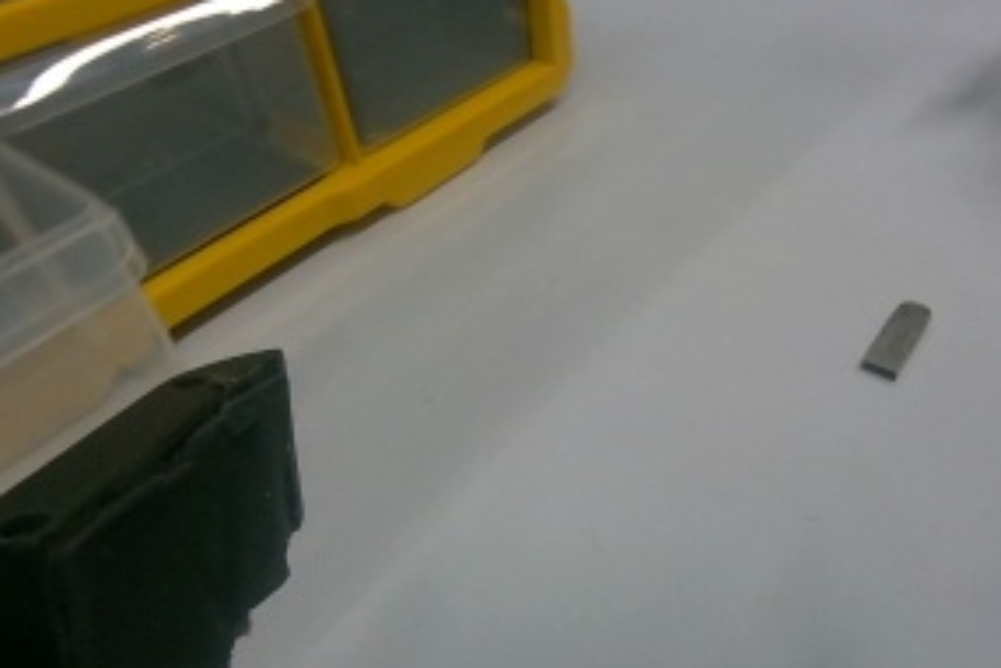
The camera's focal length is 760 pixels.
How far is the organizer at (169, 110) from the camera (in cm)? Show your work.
Physical size ≈ 7.8 cm
Opposite edges: (123, 32), (198, 246)
Apparent size = sqrt((198 - 123)^2 + (246 - 32)^2) = 227 px
Depth = focal length * physical size / apparent size = 760 * 7.8 / 227 = 26.1 cm
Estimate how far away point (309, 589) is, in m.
0.21
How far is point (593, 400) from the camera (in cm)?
25.4
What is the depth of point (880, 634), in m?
0.19
